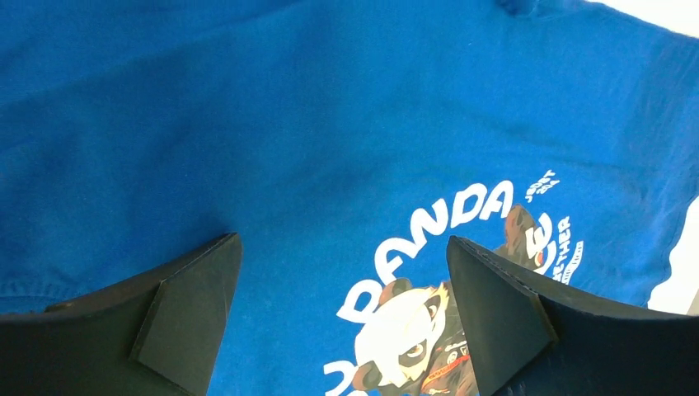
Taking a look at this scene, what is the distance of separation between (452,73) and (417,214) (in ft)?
0.262

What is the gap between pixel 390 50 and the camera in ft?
0.549

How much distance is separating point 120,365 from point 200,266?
4.0 centimetres

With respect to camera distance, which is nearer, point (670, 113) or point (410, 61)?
point (410, 61)

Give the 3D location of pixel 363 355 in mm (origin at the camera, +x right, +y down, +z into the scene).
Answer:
(9, 100, 226)

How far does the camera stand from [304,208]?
17.1cm

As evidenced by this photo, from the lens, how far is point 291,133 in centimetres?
15.6

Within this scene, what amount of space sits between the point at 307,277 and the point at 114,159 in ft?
0.333

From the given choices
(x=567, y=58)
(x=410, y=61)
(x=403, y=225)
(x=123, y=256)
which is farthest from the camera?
(x=567, y=58)

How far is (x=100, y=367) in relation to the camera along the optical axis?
65mm

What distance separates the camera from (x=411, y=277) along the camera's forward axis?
0.733 feet

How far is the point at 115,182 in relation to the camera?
0.129 m

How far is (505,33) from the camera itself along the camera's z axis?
19.9 centimetres

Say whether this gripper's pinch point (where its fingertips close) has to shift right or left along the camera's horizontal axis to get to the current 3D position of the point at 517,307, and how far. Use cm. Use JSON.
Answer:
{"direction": "right", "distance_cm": 4.5}

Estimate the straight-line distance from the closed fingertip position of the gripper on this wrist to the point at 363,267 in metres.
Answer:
0.057

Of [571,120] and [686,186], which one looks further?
[686,186]

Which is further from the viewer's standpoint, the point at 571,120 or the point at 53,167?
the point at 571,120

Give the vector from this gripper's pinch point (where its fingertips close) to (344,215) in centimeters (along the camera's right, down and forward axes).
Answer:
(0.1, -1.0, 3.4)

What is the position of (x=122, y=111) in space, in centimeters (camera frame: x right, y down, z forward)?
(-7.9, -3.0, 12.4)

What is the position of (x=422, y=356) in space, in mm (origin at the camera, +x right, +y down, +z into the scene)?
(53, 114, 256)

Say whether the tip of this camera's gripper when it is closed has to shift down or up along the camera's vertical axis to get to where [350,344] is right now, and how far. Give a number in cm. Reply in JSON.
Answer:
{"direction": "down", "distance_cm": 7.0}

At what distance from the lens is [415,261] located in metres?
0.220

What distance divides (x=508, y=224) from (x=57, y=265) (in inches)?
10.04

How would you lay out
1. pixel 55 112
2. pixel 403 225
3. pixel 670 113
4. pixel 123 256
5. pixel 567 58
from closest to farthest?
pixel 55 112, pixel 123 256, pixel 403 225, pixel 567 58, pixel 670 113

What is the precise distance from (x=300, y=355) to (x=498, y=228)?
0.517ft

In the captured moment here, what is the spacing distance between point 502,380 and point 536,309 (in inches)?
1.22

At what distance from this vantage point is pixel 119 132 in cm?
12.5
